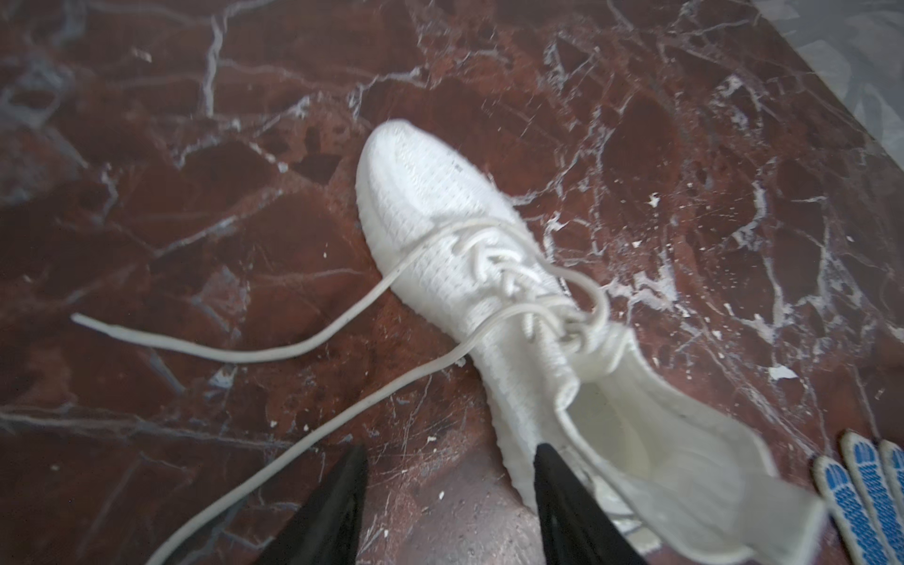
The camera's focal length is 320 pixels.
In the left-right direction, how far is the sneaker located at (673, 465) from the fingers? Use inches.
3.3 right
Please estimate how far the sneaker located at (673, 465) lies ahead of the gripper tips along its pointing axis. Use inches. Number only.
0.6
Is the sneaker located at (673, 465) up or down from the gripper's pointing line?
down
